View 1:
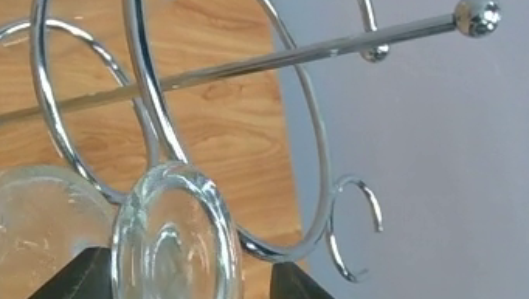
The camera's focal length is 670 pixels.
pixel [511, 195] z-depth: 0.783 meters
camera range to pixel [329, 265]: 0.873 meters
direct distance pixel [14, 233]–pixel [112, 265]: 0.043 meters
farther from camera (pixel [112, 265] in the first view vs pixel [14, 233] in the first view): pixel [14, 233] in the first view
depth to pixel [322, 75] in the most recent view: 0.869 meters
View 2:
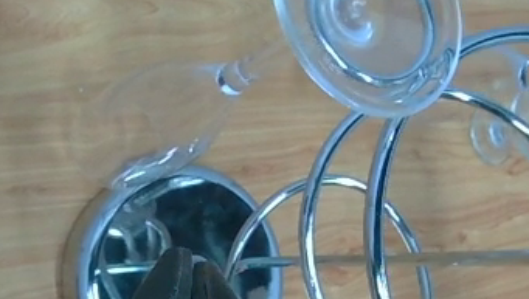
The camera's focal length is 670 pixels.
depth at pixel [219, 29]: 0.467 meters
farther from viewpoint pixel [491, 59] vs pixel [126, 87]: pixel [491, 59]
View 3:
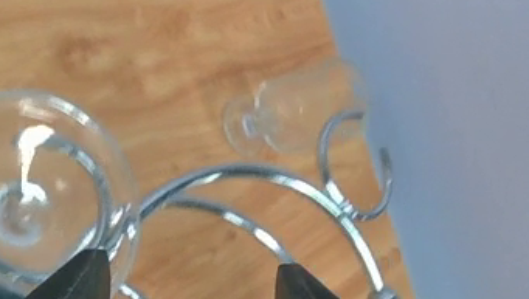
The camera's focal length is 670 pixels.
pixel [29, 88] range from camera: 0.460 meters
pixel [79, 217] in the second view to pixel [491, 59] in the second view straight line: 0.430 meters
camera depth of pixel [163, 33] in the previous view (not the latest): 0.439 meters
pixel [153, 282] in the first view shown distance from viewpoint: 0.151 meters
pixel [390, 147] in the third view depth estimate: 0.857 meters
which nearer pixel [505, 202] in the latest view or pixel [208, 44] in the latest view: pixel [208, 44] in the latest view
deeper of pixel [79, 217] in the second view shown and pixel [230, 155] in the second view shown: pixel [230, 155] in the second view shown
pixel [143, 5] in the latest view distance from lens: 0.568 meters
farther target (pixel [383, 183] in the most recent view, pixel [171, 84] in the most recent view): pixel [383, 183] in the most recent view
